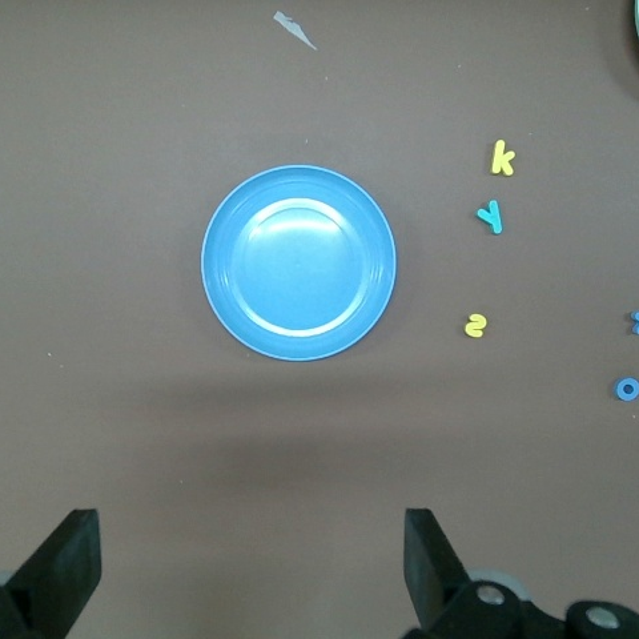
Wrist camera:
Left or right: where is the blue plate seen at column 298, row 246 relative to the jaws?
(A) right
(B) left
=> A
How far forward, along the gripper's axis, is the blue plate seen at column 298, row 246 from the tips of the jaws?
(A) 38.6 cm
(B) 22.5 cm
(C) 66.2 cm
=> A
